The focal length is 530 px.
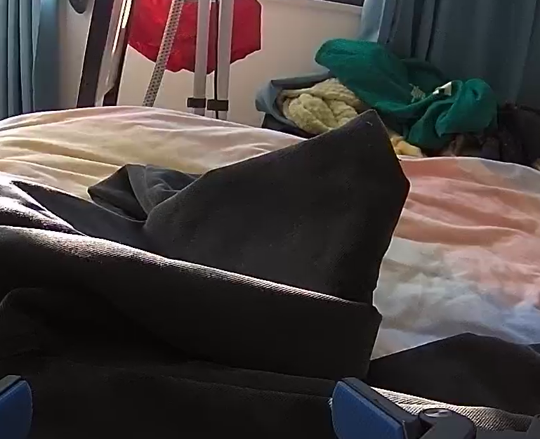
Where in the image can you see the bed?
(529, 247)

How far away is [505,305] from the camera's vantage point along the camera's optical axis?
44.7 cm

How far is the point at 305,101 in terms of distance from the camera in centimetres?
154.2

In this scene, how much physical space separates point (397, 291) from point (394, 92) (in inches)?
49.47

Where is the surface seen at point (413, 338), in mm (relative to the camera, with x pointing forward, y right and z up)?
(376, 109, -87)

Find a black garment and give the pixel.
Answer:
[108, 303]

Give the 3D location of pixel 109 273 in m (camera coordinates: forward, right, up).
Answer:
(0.233, -0.074, -0.025)

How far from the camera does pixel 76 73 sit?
1.71m

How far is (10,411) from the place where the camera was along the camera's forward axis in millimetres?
110

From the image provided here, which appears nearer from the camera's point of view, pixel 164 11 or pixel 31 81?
pixel 164 11

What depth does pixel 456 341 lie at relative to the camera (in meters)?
0.33

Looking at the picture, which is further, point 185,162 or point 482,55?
point 482,55

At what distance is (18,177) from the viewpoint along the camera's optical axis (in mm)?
494

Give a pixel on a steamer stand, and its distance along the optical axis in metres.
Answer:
(206,1), 1.241 metres

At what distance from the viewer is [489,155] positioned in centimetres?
135.5

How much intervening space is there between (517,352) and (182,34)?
1215mm

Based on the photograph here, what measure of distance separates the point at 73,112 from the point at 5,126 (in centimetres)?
9.3

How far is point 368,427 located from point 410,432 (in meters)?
0.02

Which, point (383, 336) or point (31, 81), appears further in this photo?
point (31, 81)

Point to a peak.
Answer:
[305, 205]

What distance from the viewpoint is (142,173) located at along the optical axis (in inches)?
18.86
